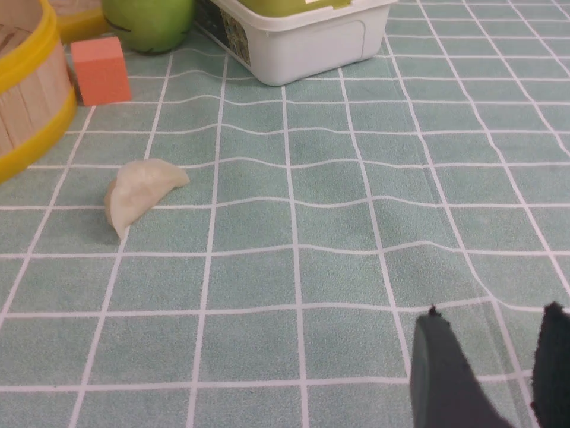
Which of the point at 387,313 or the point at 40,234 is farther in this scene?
the point at 40,234

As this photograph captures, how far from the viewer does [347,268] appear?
0.284m

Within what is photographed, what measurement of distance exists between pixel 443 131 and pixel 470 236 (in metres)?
0.109

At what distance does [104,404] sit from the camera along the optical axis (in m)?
0.227

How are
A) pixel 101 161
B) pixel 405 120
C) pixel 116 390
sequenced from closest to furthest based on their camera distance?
pixel 116 390 < pixel 101 161 < pixel 405 120

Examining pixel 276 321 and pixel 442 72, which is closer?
pixel 276 321

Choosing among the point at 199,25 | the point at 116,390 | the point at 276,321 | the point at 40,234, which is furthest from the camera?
the point at 199,25

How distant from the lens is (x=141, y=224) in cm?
31.0

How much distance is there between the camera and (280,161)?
0.355 meters

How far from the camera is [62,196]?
1.072 feet

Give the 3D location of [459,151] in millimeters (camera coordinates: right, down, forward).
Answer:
(118, -42, 366)

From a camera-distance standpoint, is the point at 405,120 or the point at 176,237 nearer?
the point at 176,237

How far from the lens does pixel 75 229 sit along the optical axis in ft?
1.001

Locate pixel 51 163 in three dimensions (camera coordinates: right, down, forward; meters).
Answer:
(-0.151, -0.033, 0.350)

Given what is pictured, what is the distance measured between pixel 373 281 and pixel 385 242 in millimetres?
30

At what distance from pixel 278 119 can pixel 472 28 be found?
0.242m

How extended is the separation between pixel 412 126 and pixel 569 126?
0.113 m

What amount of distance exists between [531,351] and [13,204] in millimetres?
292

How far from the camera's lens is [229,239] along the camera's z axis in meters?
0.301

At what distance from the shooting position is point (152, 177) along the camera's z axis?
1.026 ft

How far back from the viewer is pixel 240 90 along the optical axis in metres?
0.424

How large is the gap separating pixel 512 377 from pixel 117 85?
32.4 cm

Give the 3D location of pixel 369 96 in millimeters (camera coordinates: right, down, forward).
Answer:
(66, -92, 421)
